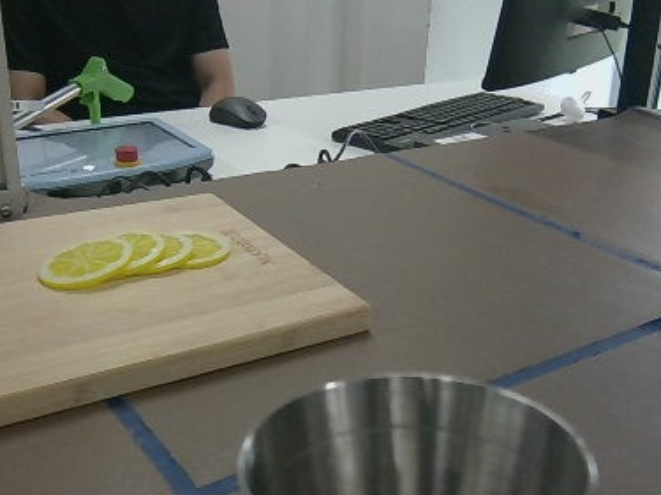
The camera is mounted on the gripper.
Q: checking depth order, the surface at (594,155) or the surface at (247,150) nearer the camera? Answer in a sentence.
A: Looking at the surface at (594,155) and the surface at (247,150), what sits nearer the lens is the surface at (594,155).
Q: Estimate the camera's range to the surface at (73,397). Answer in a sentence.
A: The surface at (73,397) lies at roughly 41 cm from the camera.
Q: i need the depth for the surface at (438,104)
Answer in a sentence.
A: The distance between the lens and the surface at (438,104) is 148 cm.
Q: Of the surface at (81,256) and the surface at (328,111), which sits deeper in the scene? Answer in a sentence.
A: Seen from the camera, of the surface at (81,256) and the surface at (328,111) the further one is the surface at (328,111).
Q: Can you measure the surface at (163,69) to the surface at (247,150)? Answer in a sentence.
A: Measured point to point, the surface at (163,69) and the surface at (247,150) are 63 cm apart.
